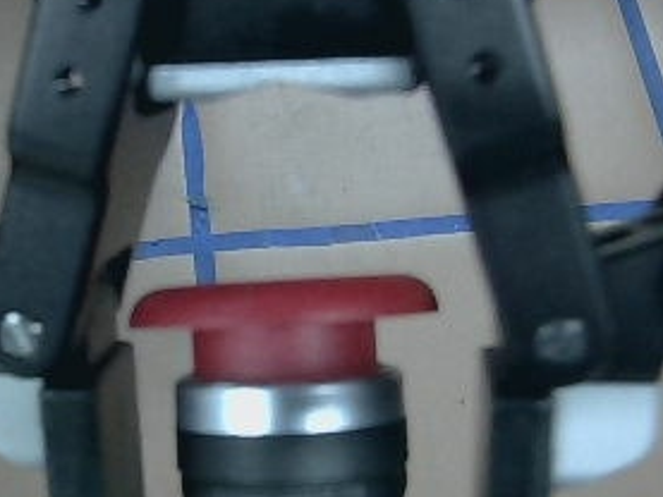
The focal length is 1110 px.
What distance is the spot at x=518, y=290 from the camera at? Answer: approximately 12.3cm
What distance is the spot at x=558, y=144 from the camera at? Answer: approximately 11.8cm
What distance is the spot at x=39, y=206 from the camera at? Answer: approximately 12.3cm
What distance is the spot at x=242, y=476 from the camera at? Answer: approximately 12.4cm
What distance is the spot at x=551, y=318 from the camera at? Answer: approximately 12.3cm
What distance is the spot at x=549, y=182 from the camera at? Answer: approximately 11.9cm
